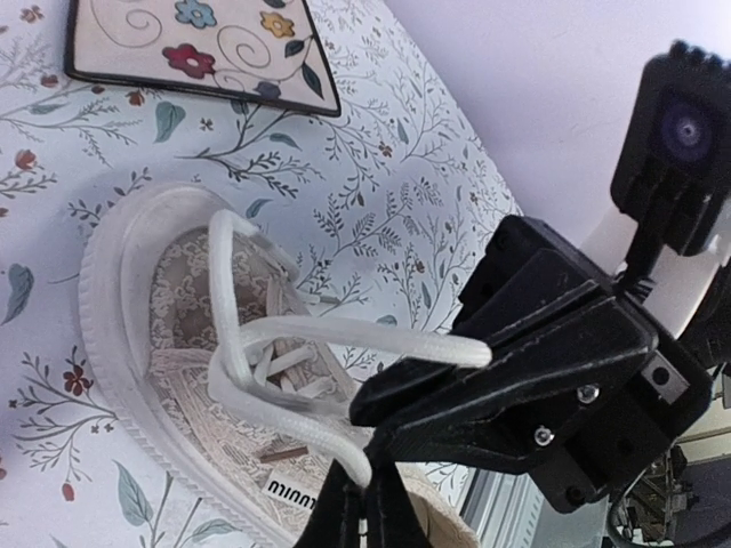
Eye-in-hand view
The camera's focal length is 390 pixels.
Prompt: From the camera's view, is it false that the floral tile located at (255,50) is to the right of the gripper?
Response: yes

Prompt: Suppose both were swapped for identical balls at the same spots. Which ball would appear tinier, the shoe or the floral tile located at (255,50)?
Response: the floral tile

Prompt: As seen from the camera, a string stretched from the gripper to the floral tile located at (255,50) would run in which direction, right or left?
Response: left

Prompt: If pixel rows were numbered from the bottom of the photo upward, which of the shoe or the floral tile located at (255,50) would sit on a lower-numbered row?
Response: the shoe

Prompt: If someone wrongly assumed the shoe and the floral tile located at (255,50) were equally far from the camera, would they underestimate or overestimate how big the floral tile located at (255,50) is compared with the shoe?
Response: underestimate

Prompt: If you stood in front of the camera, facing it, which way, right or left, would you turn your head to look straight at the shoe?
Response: right

